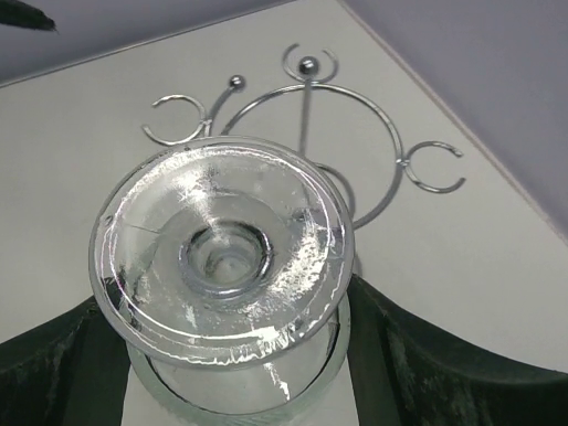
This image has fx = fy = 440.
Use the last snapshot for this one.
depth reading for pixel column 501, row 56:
578 millimetres
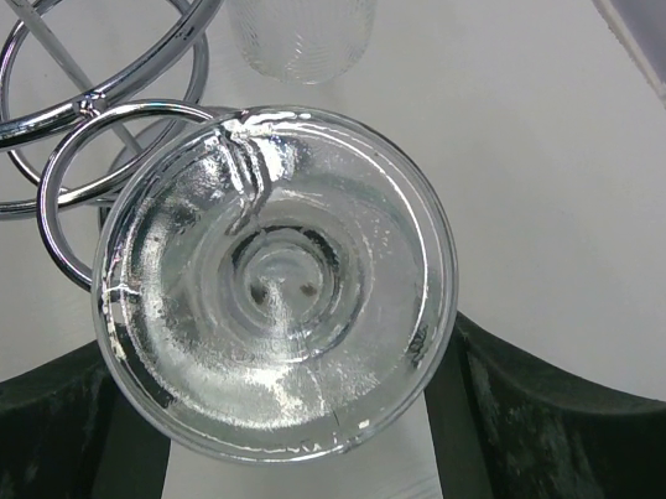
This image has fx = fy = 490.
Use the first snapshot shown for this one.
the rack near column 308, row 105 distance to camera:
679 millimetres
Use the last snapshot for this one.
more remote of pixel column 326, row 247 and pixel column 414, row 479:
pixel column 414, row 479
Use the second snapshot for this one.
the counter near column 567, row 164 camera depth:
350 millimetres
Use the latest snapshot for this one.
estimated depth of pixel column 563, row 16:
386 millimetres
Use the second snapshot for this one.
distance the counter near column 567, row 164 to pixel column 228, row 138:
335 millimetres
